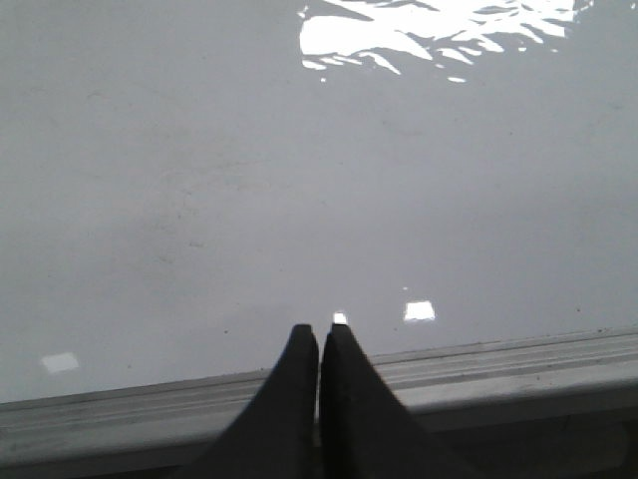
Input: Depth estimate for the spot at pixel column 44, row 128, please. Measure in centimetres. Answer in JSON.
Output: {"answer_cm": 23.2}
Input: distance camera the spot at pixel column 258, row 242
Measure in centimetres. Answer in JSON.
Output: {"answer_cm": 22.0}
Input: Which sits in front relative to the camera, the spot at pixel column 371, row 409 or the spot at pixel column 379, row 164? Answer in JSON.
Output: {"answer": "spot at pixel column 371, row 409"}
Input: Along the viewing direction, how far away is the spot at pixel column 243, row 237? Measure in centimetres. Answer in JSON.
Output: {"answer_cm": 22.0}
